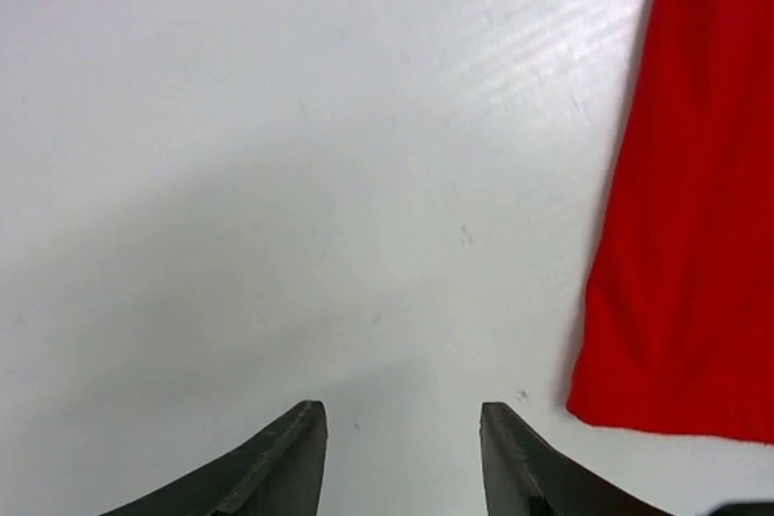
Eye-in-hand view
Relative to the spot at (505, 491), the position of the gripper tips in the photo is higher.
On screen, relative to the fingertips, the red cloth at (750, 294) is higher.
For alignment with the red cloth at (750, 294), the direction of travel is right.
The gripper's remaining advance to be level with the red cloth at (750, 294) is 2.3 in.
